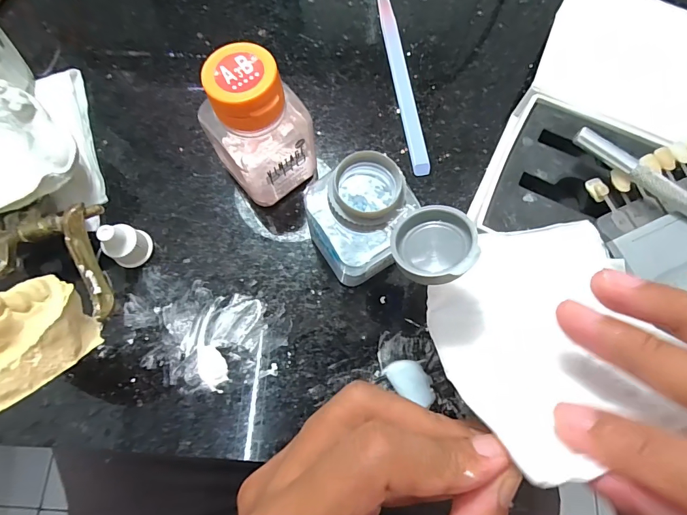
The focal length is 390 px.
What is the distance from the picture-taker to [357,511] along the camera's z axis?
0.353ft

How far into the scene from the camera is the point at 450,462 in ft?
0.375

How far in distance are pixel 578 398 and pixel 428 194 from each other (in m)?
0.122

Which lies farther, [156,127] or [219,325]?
[156,127]

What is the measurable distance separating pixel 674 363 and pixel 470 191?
0.126 meters

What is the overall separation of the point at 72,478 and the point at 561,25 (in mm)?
583

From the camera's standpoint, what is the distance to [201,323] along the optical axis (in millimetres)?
194

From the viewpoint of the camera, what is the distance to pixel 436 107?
0.751ft

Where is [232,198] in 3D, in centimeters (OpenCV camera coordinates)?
(-6.1, -3.2, 21.1)

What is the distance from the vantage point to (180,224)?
0.208 meters

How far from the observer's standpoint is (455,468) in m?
0.114

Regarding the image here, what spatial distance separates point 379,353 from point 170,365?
10.2cm

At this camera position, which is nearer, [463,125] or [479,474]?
[479,474]

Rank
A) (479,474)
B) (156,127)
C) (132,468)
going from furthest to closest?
(132,468) > (156,127) > (479,474)

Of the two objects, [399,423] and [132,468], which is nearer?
[399,423]

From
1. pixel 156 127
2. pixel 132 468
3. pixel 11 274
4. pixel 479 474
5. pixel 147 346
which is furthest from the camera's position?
pixel 132 468

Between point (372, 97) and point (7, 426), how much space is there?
25.0cm

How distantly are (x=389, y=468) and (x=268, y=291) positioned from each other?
0.370 ft

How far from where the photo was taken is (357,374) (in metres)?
0.189

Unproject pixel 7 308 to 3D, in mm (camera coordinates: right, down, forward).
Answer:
(-111, 17, 128)

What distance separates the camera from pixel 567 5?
24.1cm

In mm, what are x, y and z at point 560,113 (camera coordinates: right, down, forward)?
(113, -75, 202)

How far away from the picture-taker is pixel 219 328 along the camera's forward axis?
194 mm
